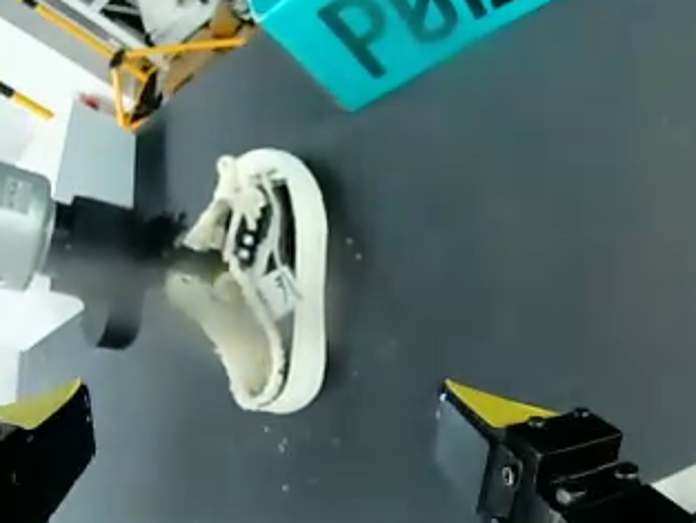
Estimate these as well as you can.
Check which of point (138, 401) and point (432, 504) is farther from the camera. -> Between point (138, 401) and point (432, 504), the greater distance from the camera belongs to point (138, 401).
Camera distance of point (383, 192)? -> The camera is separated from point (383, 192) by 42.9 cm.
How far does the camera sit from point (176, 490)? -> The camera depth at point (176, 490) is 43.5 cm.
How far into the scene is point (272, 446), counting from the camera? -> Point (272, 446) appears at a camera distance of 39.8 cm.
